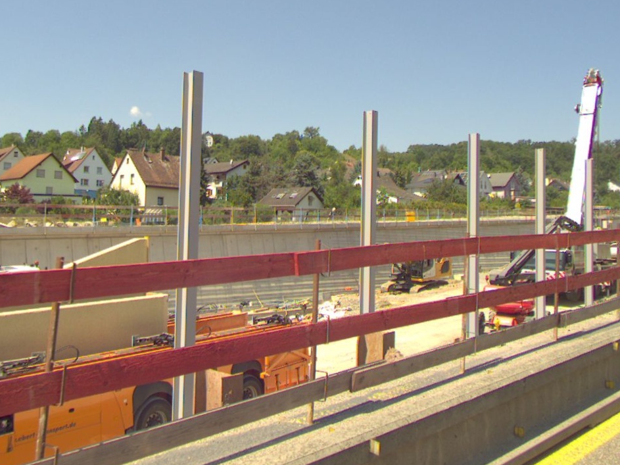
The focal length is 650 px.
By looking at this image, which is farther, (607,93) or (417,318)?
(607,93)

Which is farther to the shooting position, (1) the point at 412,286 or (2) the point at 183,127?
(1) the point at 412,286

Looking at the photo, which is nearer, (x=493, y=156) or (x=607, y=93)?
(x=493, y=156)

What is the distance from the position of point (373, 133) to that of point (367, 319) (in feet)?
62.0

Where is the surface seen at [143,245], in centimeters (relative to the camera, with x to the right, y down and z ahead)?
(-382, 31, 1457)

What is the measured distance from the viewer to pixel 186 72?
9497 mm

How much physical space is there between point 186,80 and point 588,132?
1602 inches

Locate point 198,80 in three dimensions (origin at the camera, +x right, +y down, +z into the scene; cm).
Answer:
(-164, -215, 940)

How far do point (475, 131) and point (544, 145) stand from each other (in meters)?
4.98

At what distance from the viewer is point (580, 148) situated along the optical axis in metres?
44.9

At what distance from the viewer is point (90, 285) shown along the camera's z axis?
44.1 ft

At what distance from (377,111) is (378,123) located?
0.81 feet

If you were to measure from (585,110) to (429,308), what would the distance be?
1937cm

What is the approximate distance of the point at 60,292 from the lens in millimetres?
12850

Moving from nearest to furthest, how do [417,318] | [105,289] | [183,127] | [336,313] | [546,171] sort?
[183,127] → [105,289] → [546,171] → [417,318] → [336,313]

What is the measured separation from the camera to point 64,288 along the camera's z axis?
1291cm

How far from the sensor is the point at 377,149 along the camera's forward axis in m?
13.5

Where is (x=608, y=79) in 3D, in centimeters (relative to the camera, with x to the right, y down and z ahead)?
(1984, -1009, 4771)

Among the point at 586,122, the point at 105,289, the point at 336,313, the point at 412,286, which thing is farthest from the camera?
the point at 412,286

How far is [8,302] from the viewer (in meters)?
11.9

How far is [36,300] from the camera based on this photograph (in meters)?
12.4

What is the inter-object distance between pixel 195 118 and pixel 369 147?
5049 mm

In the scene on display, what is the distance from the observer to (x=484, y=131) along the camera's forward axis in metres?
17.6
